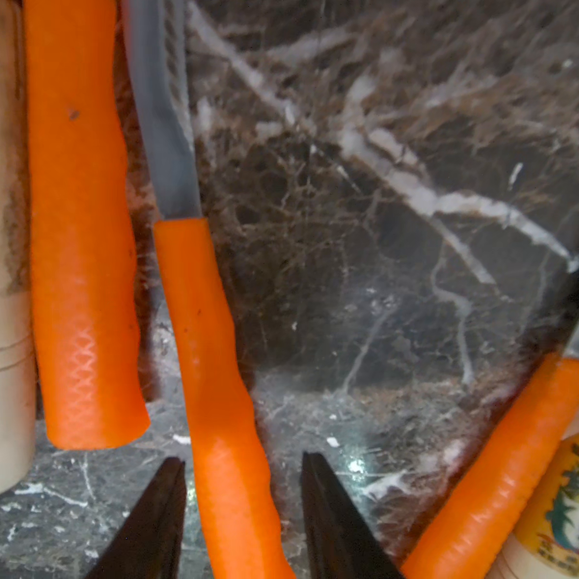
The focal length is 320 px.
What lateral and vertical jog brings the TCP onto the line toward the orange-handled sickle at pixel <240, 519>?

0.2 cm to the left, then 2.9 cm down

How far is the orange-handled sickle at pixel <240, 519> from where the picture was taken?

11.2 cm

